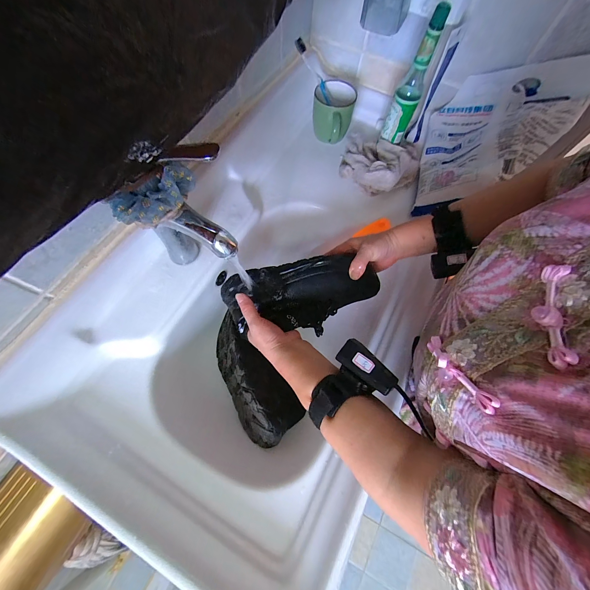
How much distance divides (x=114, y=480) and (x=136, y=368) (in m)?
0.142

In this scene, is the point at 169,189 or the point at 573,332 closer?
the point at 573,332

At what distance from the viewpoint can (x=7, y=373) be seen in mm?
329

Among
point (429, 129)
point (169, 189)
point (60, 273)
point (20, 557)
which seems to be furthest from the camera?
point (429, 129)

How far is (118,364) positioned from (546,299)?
50.0 centimetres

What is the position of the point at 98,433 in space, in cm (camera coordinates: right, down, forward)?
(-26.7, 18.9, 36.0)

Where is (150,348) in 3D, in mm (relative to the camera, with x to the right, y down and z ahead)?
(-220, 81, 403)

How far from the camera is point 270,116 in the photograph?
0.567 metres

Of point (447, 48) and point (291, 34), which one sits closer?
point (447, 48)

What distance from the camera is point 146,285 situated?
41.4 centimetres

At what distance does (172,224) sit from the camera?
0.326 metres

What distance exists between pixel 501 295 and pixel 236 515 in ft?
1.283

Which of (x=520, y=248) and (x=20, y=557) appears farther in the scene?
(x=20, y=557)

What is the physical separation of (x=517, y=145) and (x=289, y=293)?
454 millimetres

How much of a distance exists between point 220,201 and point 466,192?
44.4 centimetres

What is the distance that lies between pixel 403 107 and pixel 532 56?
0.230 meters

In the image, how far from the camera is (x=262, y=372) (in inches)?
16.89

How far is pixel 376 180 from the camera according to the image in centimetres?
50.7

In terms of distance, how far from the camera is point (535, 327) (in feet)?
0.586

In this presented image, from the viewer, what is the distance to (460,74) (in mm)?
519

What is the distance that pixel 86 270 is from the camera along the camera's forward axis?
0.369 meters

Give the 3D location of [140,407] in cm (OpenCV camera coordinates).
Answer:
(-22.8, 16.6, 39.0)

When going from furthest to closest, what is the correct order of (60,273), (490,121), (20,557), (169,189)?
1. (490,121)
2. (20,557)
3. (60,273)
4. (169,189)
